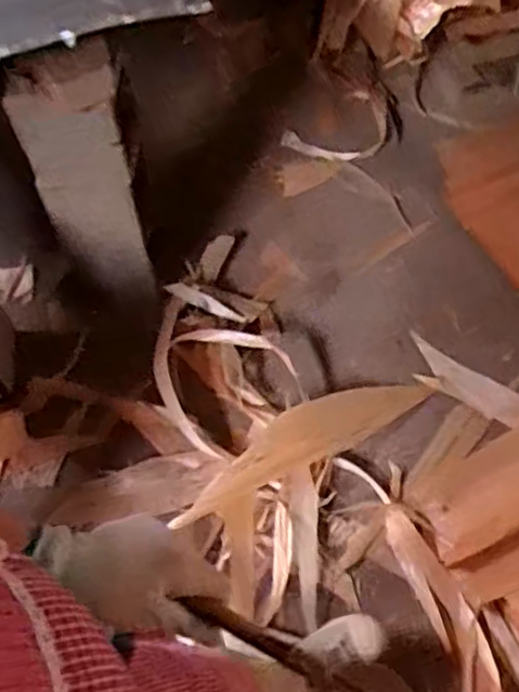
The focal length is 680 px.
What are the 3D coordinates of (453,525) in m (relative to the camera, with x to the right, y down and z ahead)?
(0.422, 0.391, 1.413)

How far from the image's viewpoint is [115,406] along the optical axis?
167.1 centimetres

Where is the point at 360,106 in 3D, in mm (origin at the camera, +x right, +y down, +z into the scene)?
(356, -813, 2490)

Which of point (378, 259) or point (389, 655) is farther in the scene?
point (378, 259)

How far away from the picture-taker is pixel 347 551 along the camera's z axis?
55.85 inches

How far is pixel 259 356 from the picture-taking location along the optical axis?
173.2cm

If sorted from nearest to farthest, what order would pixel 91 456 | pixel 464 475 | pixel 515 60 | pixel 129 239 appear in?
pixel 464 475, pixel 91 456, pixel 129 239, pixel 515 60

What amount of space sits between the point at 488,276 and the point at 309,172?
0.697 metres

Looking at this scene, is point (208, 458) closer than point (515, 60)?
Yes

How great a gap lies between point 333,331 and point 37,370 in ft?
2.499

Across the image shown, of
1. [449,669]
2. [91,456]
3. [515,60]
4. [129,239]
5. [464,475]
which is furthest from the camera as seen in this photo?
[515,60]

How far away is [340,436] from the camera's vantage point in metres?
1.545

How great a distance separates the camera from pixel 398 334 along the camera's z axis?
1788 millimetres

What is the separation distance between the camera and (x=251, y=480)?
56.78 inches

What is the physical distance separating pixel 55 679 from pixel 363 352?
60.50 inches

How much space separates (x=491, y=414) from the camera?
1605mm

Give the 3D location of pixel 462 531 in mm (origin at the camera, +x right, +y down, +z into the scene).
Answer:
(438, 400, 1403)

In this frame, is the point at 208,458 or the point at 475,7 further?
the point at 475,7

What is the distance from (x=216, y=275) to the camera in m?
2.013

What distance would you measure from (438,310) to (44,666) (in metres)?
1.609

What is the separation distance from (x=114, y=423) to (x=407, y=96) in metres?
1.429

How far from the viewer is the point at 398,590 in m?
1.359

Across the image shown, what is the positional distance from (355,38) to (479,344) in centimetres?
108.9
